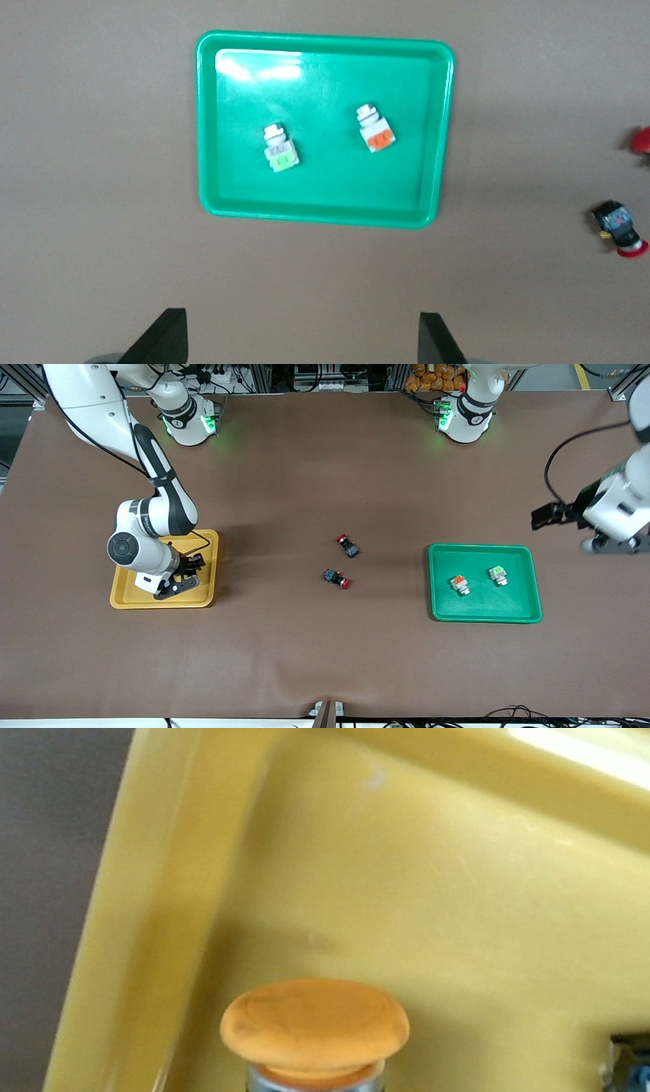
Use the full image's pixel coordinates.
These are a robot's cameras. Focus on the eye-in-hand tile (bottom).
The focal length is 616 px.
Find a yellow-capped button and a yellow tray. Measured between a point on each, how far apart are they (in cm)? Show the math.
Yellow-capped button: pixel (312, 1037), depth ≈ 12.1 cm
Yellow tray: pixel (173, 818), depth ≈ 14.1 cm
Offset in the image plane ≈ 5.7 cm
Depth offset = 14.1 - 12.1 = 2.0 cm
Total distance = √(offset in the image plane² + depth offset²) = √(5.7² + 2.0²) = 6.0 cm
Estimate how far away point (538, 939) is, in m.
0.170
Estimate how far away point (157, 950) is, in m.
0.157
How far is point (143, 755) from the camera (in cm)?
13.4
